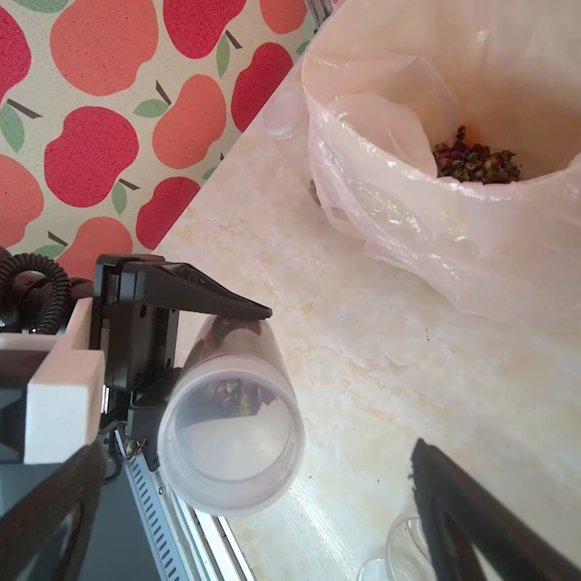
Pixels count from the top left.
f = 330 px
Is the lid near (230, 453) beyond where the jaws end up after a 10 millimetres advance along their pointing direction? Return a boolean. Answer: True
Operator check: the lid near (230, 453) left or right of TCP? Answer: left
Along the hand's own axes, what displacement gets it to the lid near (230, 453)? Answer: Left 11 millimetres, down 27 millimetres, forward 24 millimetres
